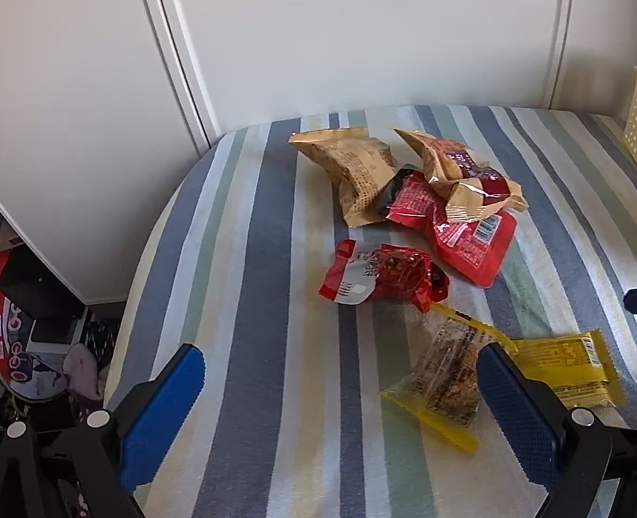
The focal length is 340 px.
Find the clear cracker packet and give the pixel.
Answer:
[446, 379]

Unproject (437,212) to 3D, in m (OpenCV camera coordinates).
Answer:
(0.077, -0.030, 0.211)

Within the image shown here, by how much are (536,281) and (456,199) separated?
3.13 inches

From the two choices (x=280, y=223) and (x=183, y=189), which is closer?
(x=280, y=223)

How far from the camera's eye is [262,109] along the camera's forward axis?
1.141 feet

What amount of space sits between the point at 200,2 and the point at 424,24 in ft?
0.741

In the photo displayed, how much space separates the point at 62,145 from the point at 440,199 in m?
0.449

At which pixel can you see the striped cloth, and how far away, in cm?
(258, 276), 22.7 cm

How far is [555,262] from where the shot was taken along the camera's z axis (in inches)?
7.90

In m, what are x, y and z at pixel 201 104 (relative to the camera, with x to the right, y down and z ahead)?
(-0.131, -0.169, 0.331)

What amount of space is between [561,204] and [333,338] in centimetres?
22.2

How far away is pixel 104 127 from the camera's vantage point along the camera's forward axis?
1.081 feet

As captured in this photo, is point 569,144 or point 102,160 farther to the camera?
point 102,160

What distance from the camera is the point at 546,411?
6.3 cm

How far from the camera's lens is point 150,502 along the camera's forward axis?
0.122m

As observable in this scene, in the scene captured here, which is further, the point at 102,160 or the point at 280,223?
the point at 102,160

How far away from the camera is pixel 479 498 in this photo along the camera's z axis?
4.21 inches

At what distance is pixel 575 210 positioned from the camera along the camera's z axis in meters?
0.227

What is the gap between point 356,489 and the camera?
0.122 metres
